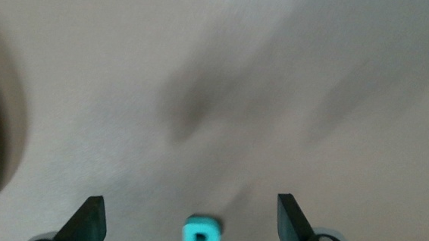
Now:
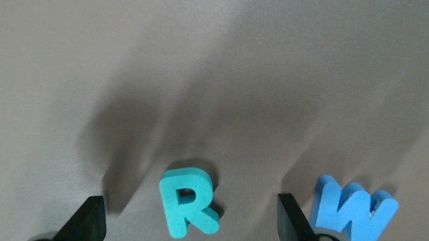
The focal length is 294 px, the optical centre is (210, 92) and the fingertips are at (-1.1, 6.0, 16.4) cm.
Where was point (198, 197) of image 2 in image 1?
[209, 240]
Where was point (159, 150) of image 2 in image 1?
[184, 198]
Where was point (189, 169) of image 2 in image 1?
[206, 220]
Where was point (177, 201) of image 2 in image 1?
out of view
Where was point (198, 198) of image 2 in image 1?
[209, 240]
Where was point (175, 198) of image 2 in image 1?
[192, 238]
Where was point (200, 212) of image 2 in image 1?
out of view
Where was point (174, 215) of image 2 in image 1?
out of view
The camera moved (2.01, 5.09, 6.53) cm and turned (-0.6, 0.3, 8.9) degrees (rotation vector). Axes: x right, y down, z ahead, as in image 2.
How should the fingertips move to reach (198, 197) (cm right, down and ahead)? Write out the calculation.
Same point in image 1: (209, 240)
Lens distortion: small
With the camera's turn undone = (209, 240) rotated by (0.6, -0.3, -8.9) degrees = (230, 235)
Disparity in y = 235 - 197 = 38 px
Pixels from centre = 235 - 92 = 143 px
Depth = (focal length * move down - pixels from centre * move ahead) / disparity = (294 * 5.09 - 143 * 6.53) / 38 = (1496.46 - 933.79) / 38 = 562.67 / 38 = 14.8 cm
Right of the camera = (x - centre x) * depth / focal length = (198 - 210) * 14.8 / 294 = -0.6 cm
Down from the camera = (y - centre y) * depth / focal length = (197 - 92) * 14.8 / 294 = 5.3 cm
From the fingertips = (right, down, depth) - fingertips = (-0.6, 5.3, 14.8) - (-1.1, 6.0, 16.4) = (0.5, -0.7, -1.6) cm
Would closing now pinch that exact spot? yes
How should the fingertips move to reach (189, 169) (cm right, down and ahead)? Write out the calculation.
Same point in image 1: (206, 220)
Lens distortion: small
With the camera's turn undone = (206, 220) rotated by (0.6, -0.3, -8.9) degrees = (224, 216)
Disparity in y = 216 - 169 = 47 px
Pixels from centre = 216 - 92 = 124 px
Depth = (focal length * move down - pixels from centre * move ahead) / disparity = (294 * 5.09 - 124 * 6.53) / 47 = (1496.46 - 809.72) / 47 = 686.74 / 47 = 14.6 cm
Right of the camera = (x - centre x) * depth / focal length = (189 - 210) * 14.6 / 294 = -1.0 cm
Down from the camera = (y - centre y) * depth / focal length = (169 - 92) * 14.6 / 294 = 3.8 cm
From the fingertips = (right, down, depth) - fingertips = (-1.0, 3.8, 14.6) - (-1.1, 6.0, 16.4) = (0.1, -2.2, -1.8) cm
Would closing now pinch that exact spot? no
